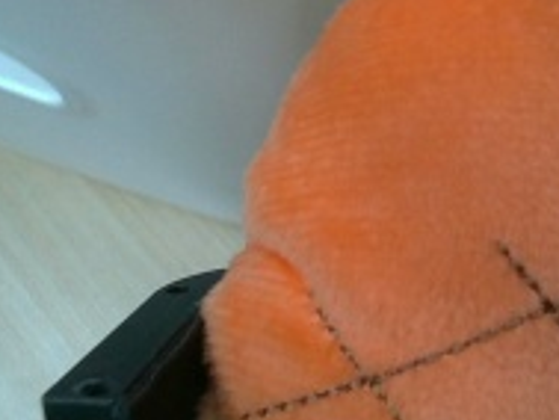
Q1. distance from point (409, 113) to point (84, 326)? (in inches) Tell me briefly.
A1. distance from point (409, 113) to point (84, 326) is roughly 7.9 in

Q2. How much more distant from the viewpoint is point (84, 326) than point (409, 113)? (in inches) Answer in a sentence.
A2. The depth gap between point (409, 113) and the farther point (84, 326) is 7.0 in.

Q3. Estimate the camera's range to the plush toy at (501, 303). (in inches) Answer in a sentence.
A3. The camera is separated from the plush toy at (501, 303) by 2.2 in.

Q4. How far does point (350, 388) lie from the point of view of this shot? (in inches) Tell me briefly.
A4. Point (350, 388) sits 2.4 in from the camera.

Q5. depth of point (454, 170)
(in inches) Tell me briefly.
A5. Judging by eye, point (454, 170) is 2.3 in from the camera.

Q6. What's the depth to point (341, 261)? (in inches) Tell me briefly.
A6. The depth at point (341, 261) is 2.5 in.

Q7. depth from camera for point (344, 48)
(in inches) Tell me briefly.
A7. The photo places point (344, 48) at a depth of 2.7 in.

